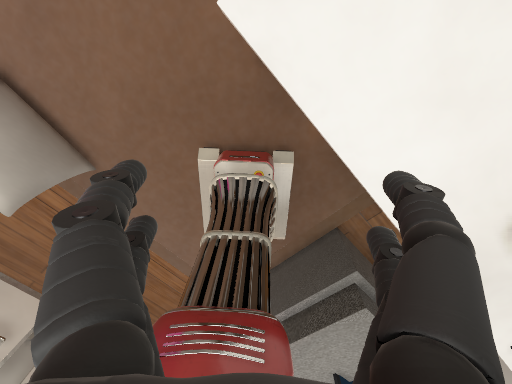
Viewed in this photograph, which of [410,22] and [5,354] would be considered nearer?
[410,22]

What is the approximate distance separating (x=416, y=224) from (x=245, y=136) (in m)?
1.135

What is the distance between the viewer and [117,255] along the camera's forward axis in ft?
0.196

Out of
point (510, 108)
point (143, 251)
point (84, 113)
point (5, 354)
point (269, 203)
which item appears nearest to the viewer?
point (143, 251)

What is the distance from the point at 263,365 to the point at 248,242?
0.371 m

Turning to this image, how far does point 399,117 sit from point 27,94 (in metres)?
1.599

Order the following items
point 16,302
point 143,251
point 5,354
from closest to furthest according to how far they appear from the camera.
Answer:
point 143,251 < point 5,354 < point 16,302

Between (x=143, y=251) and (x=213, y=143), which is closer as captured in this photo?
(x=143, y=251)

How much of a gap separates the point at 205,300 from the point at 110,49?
1.148 metres

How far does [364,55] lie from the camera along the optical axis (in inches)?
14.57

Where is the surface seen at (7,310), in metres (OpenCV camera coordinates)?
(-1.785, 0.851, 1.620)

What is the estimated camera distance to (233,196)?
3.230 ft

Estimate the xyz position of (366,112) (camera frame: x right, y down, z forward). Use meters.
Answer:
(0.201, -0.144, 0.410)

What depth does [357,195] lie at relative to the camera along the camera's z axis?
129.8 cm

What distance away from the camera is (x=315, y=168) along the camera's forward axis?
48.58 inches

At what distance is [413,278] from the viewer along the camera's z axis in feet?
0.181

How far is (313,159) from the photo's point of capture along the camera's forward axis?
3.974 ft

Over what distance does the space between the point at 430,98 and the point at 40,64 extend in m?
1.531

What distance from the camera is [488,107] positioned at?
15.68 inches

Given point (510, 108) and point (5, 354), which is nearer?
point (510, 108)

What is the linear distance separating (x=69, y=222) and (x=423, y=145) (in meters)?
0.534

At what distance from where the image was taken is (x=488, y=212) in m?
0.493

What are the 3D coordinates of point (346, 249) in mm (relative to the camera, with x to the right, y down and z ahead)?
(493, 313, 1229)
